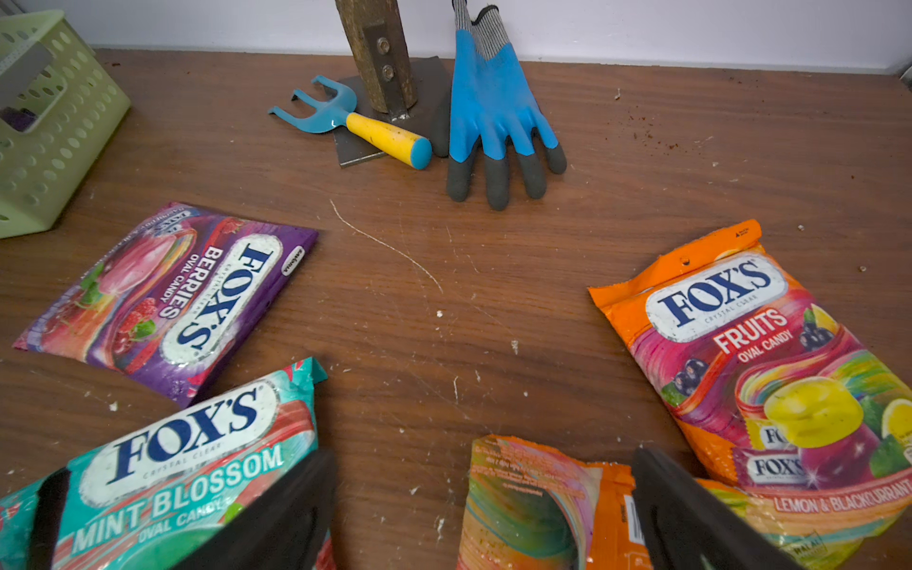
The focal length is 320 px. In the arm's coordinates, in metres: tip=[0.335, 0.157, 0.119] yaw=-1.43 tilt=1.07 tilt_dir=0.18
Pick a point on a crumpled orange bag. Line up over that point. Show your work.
Crumpled orange bag: at (532, 498)
Going straight down, the gripper lands at: (482, 493)
Gap right in the image ≈ 0.026 m
Gap up in the image ≈ -0.003 m
Image right, in the arm's axes = (cos(yaw), sin(yaw)) = (cos(-1.43), sin(-1.43)) = (0.140, -0.990)
Image up, in the arm's axes = (-sin(yaw), cos(yaw)) = (0.990, 0.140)
Move = gap right × image right + gap up × image up = 0.026 × (0.140, -0.990) + (-0.003) × (0.990, 0.140) = (0.001, -0.026) m
New position = tip + move = (0.335, 0.157) + (0.001, -0.026) = (0.336, 0.131) m
Distance to move = √(0.001² + (-0.026)²) = 0.026 m
Lined up before moving (within 0.02 m)? 0.026 ≥ 0.02, so no
